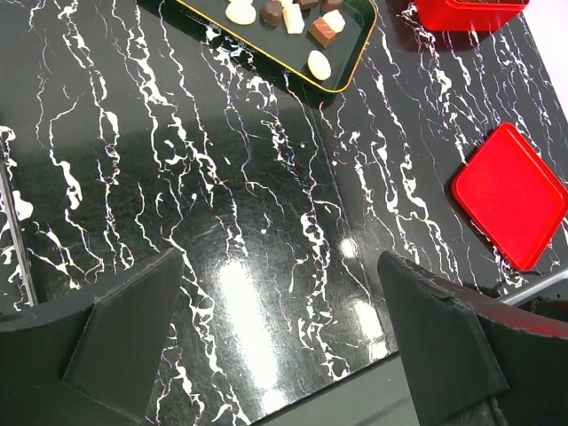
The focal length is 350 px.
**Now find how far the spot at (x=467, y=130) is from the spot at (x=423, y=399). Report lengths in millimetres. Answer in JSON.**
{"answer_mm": 548}

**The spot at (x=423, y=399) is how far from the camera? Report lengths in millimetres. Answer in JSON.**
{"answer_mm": 106}

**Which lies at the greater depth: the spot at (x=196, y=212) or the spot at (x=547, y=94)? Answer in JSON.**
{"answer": "spot at (x=547, y=94)"}

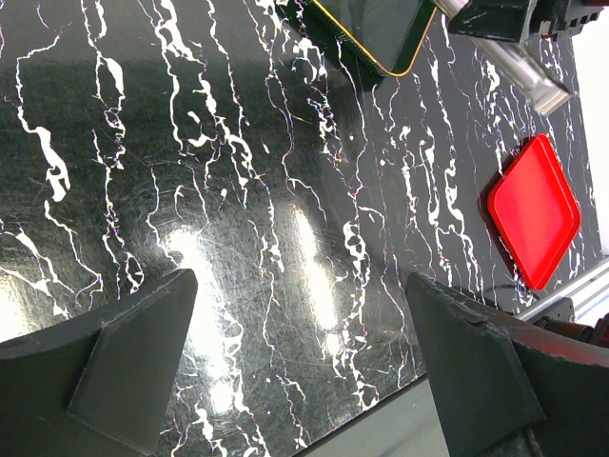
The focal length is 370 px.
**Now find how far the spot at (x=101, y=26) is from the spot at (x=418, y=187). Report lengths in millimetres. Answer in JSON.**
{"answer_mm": 351}

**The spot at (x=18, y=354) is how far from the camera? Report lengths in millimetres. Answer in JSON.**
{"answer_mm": 60}

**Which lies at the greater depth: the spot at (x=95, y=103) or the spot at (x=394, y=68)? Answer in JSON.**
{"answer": "spot at (x=394, y=68)"}

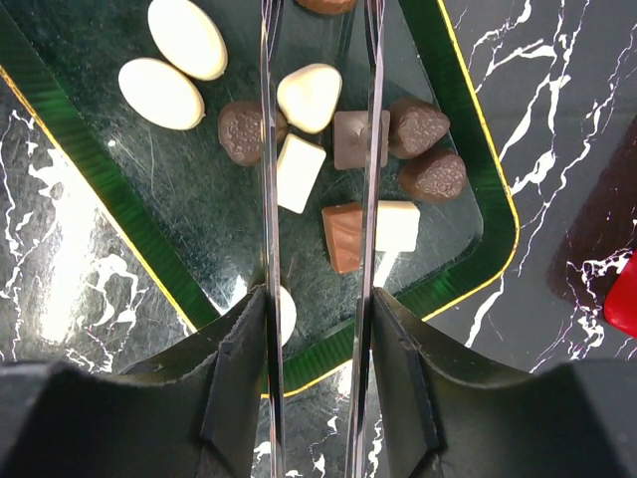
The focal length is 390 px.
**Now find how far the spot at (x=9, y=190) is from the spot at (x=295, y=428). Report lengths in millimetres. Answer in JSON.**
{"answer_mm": 211}

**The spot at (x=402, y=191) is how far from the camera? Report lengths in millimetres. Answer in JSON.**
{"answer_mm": 220}

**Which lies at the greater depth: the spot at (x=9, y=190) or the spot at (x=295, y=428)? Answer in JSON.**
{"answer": "spot at (x=295, y=428)"}

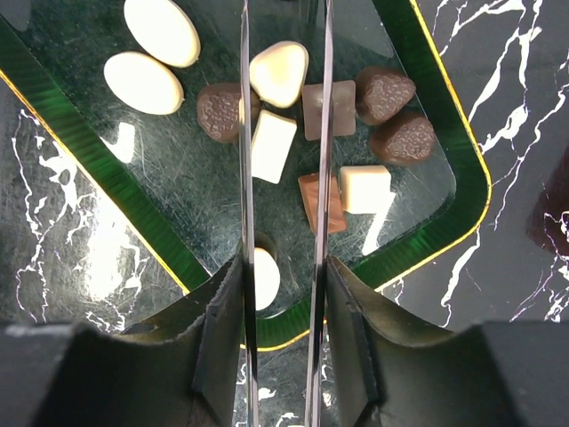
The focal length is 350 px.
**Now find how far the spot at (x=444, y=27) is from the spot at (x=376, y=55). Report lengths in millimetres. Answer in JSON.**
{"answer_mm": 42}

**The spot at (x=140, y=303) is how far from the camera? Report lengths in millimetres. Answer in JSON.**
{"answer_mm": 225}

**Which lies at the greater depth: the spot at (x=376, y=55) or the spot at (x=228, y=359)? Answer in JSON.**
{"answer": "spot at (x=376, y=55)"}

